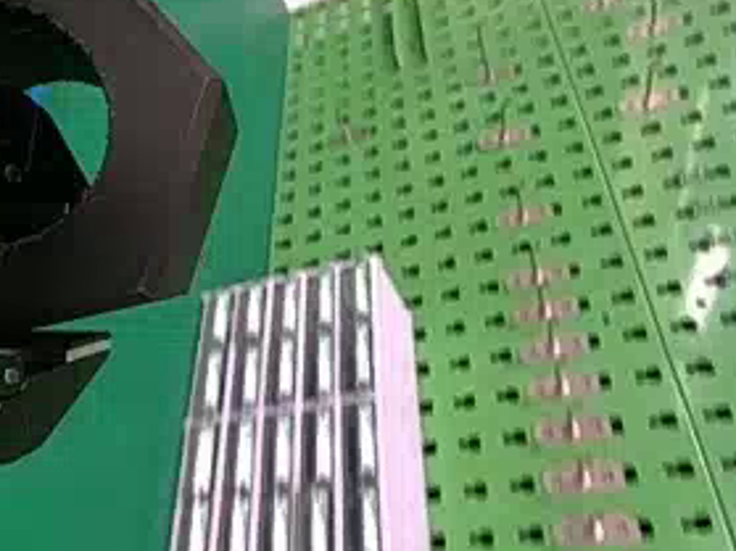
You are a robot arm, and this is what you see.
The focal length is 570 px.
Camera-to-spot at pixel (75, 106) range in cm?
Answer: I'd say 53.5 cm.
Estimate the distance that separates the spot at pixel (431, 209) and the spot at pixel (697, 417). In cm, please.
Answer: Roughly 42.3 cm in a straight line.
Which object lies further away from the lens, the spot at pixel (697, 417) or the spot at pixel (251, 249)?
Answer: The spot at pixel (251, 249) is the more distant one.
From this vantage point, how far off is the spot at pixel (249, 64) in cm?
Answer: The camera is 96.8 cm from the spot at pixel (249, 64).
Along the optical axis, what's the offset from the spot at pixel (383, 525) to the spot at pixel (431, 209) in cm?
Answer: Roughly 36.2 cm.
How far do you reckon the spot at pixel (249, 64) is from the spot at pixel (431, 77) in cm?
Answer: Approximately 31.3 cm.
